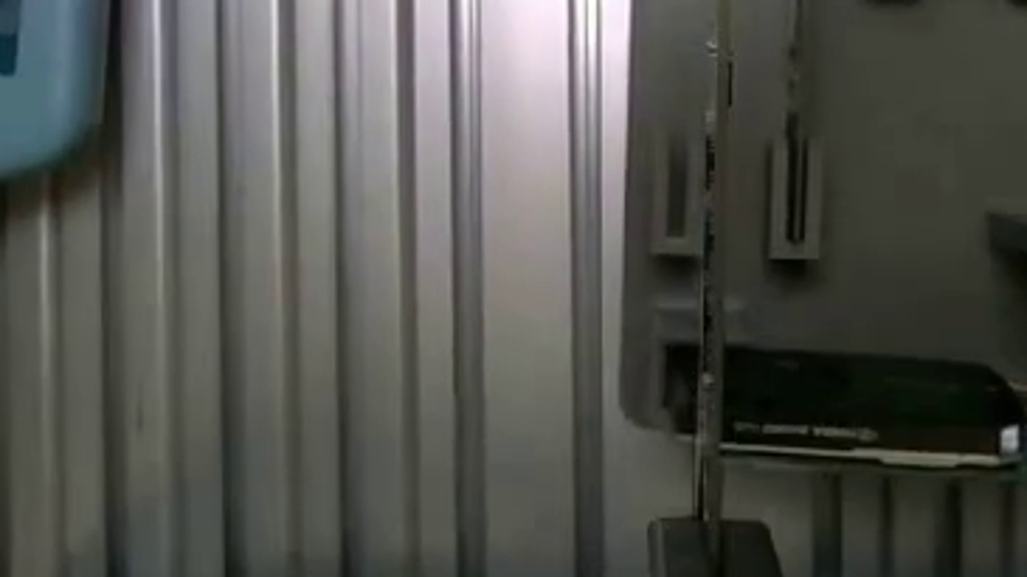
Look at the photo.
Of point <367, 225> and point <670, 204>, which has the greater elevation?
point <670, 204>
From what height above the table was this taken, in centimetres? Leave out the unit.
36.7
